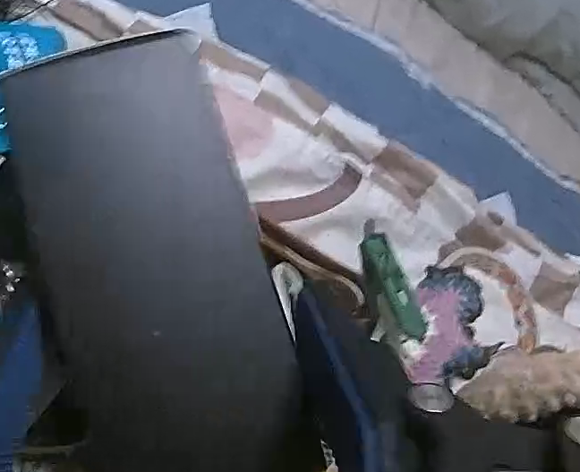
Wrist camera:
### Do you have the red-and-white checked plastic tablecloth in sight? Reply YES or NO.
NO

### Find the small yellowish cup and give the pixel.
Not found

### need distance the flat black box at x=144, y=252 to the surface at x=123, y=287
Around 0.8 centimetres

